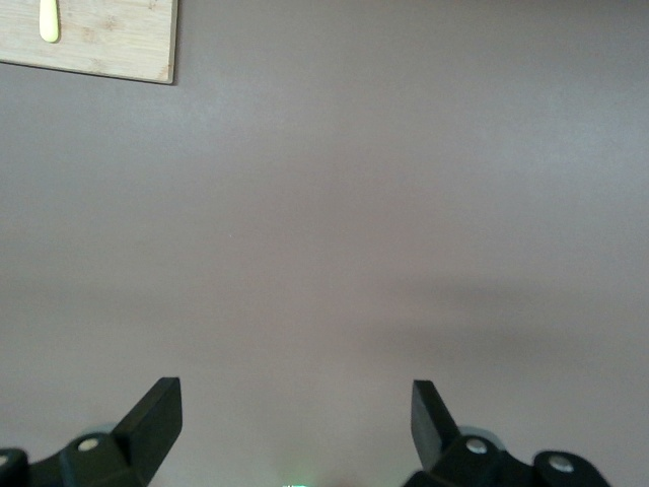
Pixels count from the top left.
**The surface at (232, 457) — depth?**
65.0cm

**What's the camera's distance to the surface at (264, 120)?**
55.1cm

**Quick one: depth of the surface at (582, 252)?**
57.7cm

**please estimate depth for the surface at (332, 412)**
63.1cm

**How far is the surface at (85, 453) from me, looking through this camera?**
10.0cm

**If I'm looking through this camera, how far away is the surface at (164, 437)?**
13.6cm

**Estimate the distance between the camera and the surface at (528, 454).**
63.6cm

